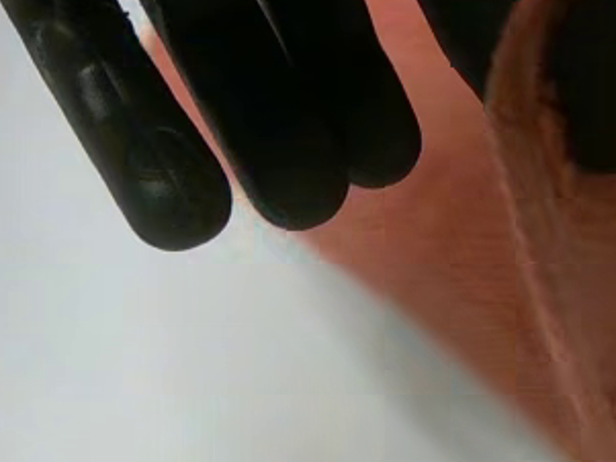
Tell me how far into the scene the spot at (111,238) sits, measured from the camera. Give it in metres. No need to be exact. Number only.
0.35
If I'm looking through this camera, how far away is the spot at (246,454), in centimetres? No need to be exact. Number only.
25
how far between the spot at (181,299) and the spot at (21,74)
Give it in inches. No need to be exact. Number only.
11
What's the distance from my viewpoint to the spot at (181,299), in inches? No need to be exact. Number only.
12
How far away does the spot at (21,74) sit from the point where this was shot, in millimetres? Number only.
512
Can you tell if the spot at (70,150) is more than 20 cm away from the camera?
yes
